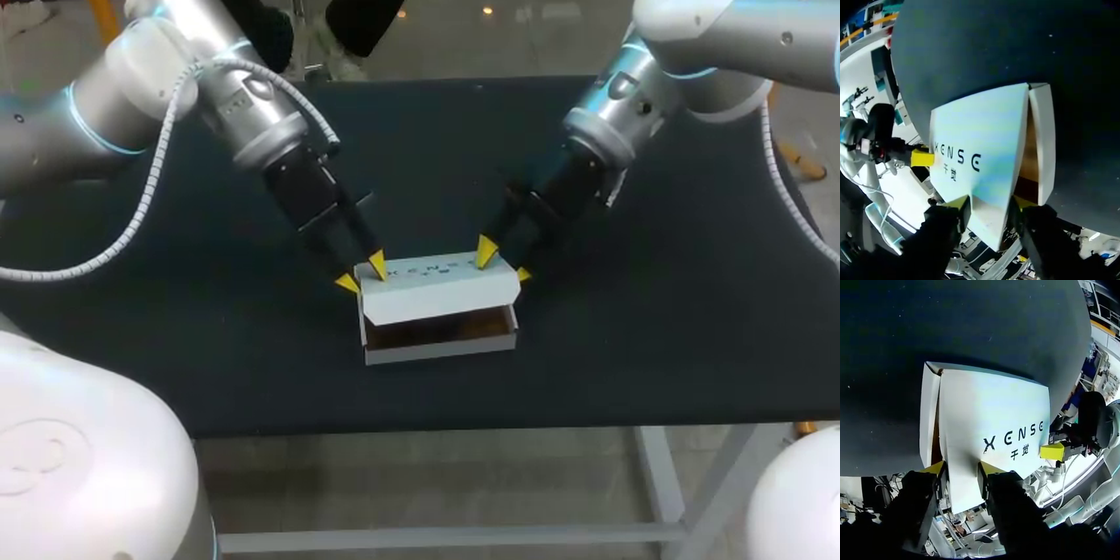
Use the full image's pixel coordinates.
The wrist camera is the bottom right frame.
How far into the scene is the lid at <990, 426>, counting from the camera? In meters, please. 0.110 meters.
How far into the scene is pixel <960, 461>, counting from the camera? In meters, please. 0.095 meters.
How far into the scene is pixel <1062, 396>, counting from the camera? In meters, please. 0.416 meters.
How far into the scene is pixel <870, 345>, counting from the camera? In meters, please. 0.056 meters.
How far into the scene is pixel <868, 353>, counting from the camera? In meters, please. 0.059 meters.
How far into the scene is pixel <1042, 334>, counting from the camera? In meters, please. 0.152 meters.
